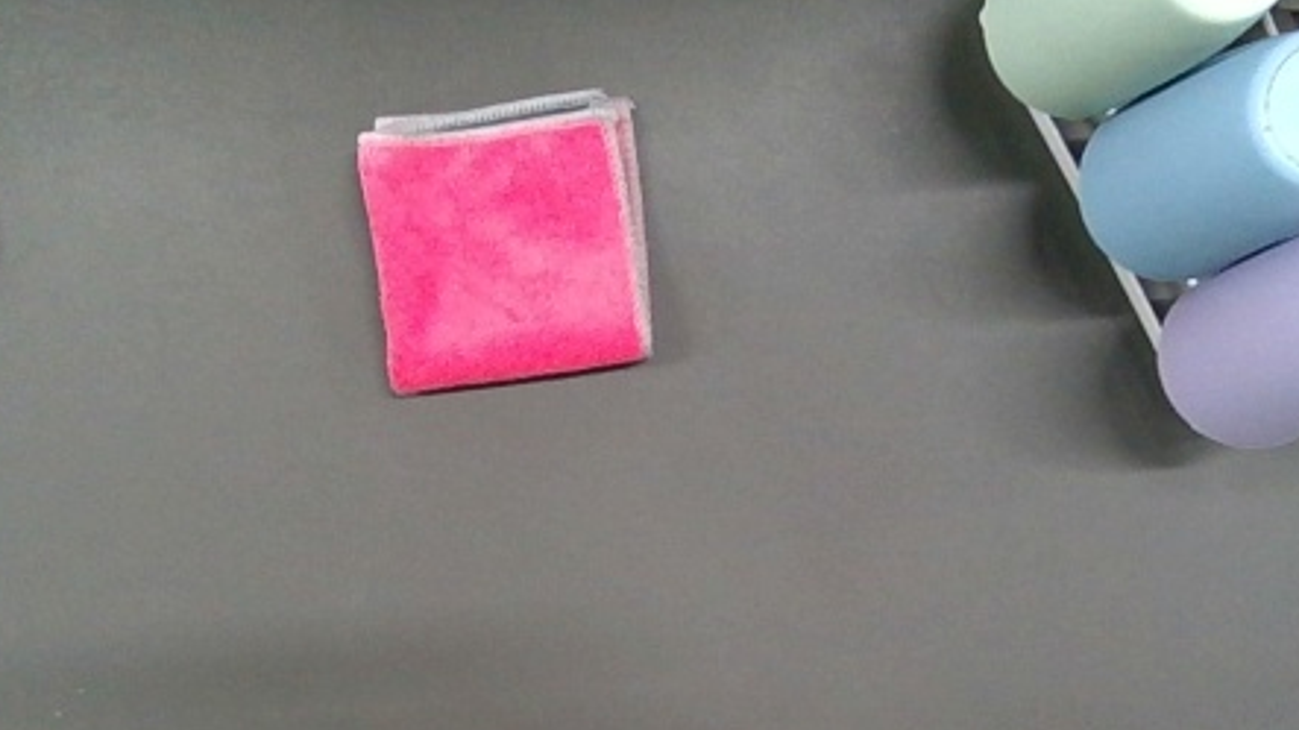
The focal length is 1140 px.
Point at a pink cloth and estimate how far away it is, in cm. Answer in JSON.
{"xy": [505, 209], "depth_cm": 50.8}
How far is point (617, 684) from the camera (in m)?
0.565
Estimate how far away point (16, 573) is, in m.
0.558
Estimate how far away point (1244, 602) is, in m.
0.554
